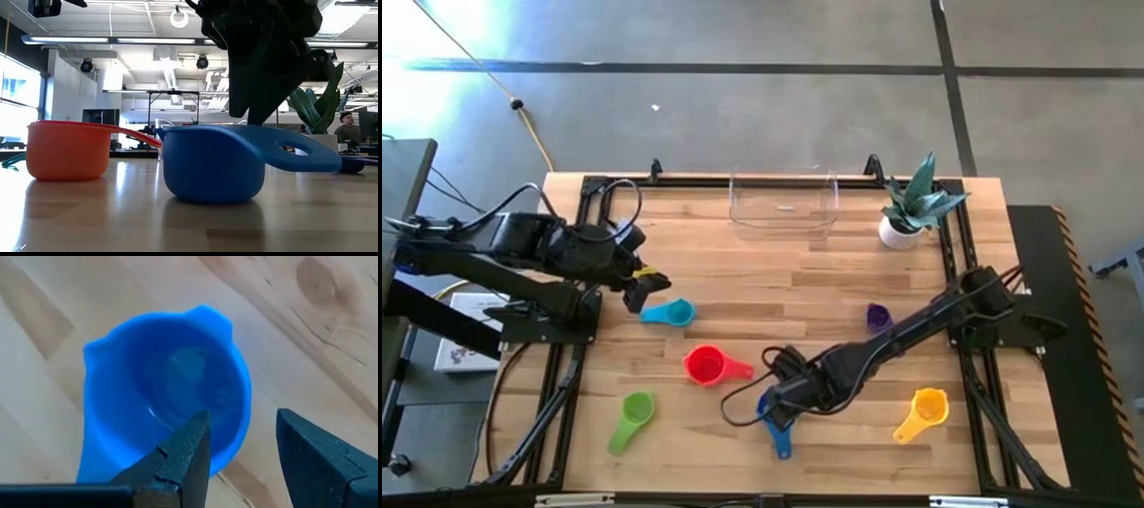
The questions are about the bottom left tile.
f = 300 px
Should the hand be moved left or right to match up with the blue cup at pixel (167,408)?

left

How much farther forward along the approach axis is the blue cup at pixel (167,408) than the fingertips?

59 millimeters

